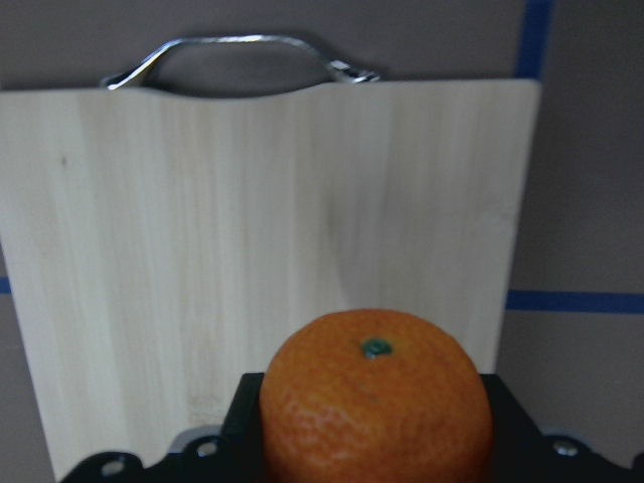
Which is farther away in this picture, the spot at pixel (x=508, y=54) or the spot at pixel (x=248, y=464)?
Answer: The spot at pixel (x=508, y=54), I'd say.
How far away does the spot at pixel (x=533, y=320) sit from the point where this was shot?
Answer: It's roughly 23.1 centimetres from the lens.
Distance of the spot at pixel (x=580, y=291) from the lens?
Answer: Around 22.5 centimetres.
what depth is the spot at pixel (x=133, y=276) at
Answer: The spot at pixel (x=133, y=276) sits about 23.4 centimetres away.
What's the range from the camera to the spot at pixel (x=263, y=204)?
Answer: It's 21.7 centimetres away.
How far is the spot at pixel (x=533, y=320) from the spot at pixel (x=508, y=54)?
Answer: ~12.6 centimetres
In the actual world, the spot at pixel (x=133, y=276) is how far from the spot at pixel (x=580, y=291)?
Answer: I'd say 22.0 centimetres.
